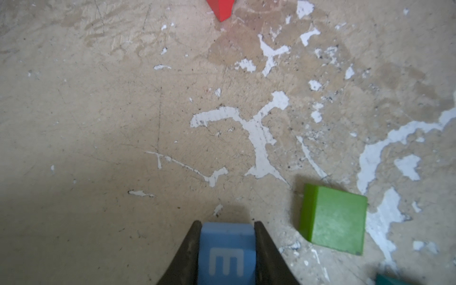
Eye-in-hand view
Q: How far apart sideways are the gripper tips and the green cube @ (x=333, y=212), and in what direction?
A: 2.4 in right to line up with the green cube @ (x=333, y=212).
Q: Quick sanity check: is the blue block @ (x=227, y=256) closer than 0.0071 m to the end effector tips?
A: No.
